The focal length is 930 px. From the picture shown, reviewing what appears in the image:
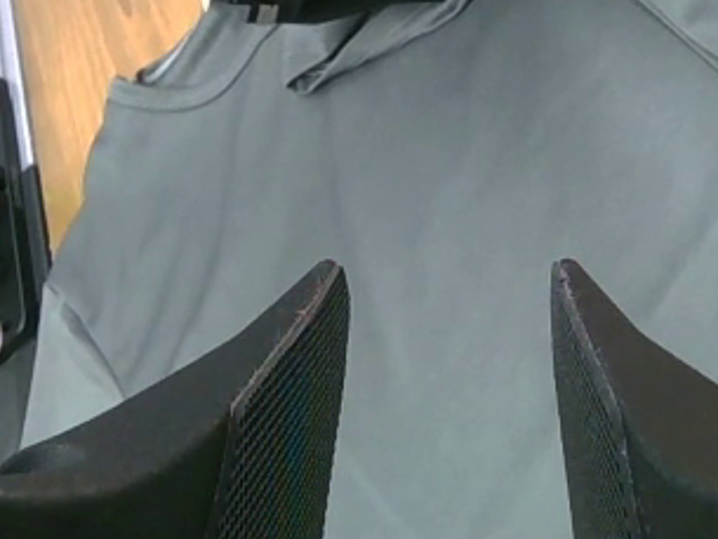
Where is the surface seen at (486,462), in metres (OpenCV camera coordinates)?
(0.045, 0.067, 0.328)

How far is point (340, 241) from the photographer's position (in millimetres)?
397

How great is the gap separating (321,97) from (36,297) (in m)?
0.22

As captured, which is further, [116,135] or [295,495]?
[116,135]

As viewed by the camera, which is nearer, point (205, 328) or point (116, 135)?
point (205, 328)

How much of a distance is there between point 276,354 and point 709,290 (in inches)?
8.43

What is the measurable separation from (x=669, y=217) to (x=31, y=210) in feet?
1.31

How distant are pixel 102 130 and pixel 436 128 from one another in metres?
0.23

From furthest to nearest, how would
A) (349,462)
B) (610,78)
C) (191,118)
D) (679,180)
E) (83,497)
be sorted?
1. (191,118)
2. (349,462)
3. (610,78)
4. (679,180)
5. (83,497)

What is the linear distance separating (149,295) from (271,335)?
369mm

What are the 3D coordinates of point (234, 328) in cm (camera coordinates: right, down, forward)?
(-5.4, 2.5, 42.8)

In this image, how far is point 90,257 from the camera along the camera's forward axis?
1.673ft

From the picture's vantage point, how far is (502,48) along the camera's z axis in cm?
35.8

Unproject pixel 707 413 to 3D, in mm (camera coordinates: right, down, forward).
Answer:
(32, 13, 84)

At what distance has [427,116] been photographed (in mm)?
378

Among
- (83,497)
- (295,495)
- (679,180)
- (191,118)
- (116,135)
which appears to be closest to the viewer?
(83,497)

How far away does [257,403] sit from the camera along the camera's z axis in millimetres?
96

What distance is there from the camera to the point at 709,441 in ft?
0.25

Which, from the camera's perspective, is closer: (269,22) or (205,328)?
(269,22)

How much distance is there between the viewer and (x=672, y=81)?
0.31m

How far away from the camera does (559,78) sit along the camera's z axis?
33.8cm

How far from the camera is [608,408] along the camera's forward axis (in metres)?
0.09

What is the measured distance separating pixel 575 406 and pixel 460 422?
231mm
